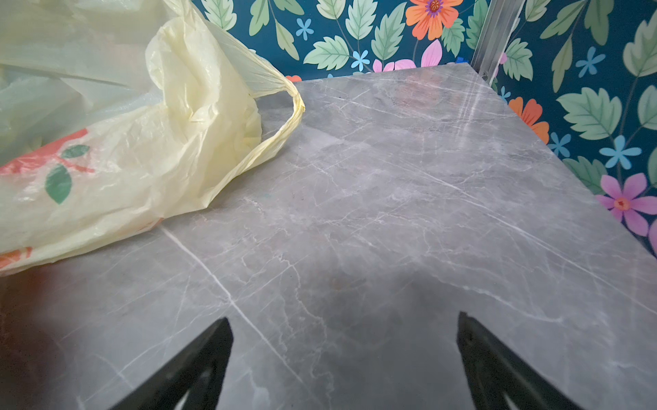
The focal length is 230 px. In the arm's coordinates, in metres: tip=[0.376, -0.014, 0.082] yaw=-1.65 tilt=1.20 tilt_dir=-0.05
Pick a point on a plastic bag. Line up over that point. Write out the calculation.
Plastic bag: at (131, 87)
Spot straight below the gripper: (348, 361)
Error right in the picture ~ -0.289 m
Error up in the picture ~ 0.293 m
Picture right, in the arm's axes = (cos(yaw), sin(yaw)) = (cos(-1.65), sin(-1.65)) = (-0.079, -0.997)
Picture up, in the arm's axes = (-sin(yaw), cos(yaw)) = (0.997, -0.079)
Move = error right * picture right + error up * picture up = -0.289 * (-0.079, -0.997) + 0.293 * (0.997, -0.079) = (0.315, 0.265) m
Target = tip + move = (0.376, -0.014) + (0.315, 0.265) = (0.691, 0.251) m
Distance to move = sqrt(0.315**2 + 0.265**2) = 0.412 m
Lined up before the move (within 0.02 m)? 0.412 >= 0.02, so no
